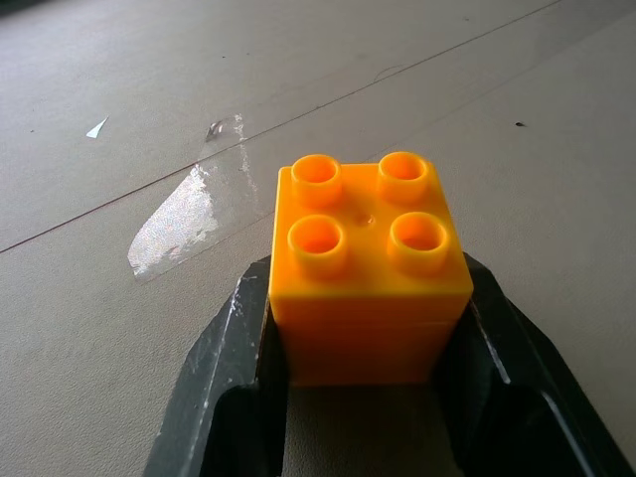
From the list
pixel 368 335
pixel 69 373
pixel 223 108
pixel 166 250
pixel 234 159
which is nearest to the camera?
pixel 368 335

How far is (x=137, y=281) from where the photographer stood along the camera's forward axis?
0.108m

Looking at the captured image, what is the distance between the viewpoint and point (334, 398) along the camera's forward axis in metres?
0.076

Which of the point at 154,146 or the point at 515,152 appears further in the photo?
the point at 154,146

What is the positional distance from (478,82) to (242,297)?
0.486ft

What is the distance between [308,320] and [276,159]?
0.088 metres

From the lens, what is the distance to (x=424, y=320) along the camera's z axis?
6.6 centimetres

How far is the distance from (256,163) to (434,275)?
94mm

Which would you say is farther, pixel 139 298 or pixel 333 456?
pixel 139 298

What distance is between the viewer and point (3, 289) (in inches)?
4.39

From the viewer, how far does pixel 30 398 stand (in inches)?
3.47

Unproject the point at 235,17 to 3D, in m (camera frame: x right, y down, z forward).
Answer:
(-0.054, -0.144, 0.249)

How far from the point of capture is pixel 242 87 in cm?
18.2

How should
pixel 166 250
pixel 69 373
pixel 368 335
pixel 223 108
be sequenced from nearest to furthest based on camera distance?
pixel 368 335 → pixel 69 373 → pixel 166 250 → pixel 223 108

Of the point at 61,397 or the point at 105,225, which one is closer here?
the point at 61,397

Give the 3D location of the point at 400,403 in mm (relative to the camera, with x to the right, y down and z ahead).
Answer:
(16, 31, 74)

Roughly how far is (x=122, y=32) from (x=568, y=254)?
283 millimetres

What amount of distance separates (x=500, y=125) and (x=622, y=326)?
84 millimetres

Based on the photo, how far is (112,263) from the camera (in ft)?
0.375

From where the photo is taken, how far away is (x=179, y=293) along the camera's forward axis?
103 mm

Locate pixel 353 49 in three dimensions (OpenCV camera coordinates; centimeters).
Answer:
(1.8, -9.9, 20.0)

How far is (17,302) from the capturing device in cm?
10.8

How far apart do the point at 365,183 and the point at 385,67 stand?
5.09 inches
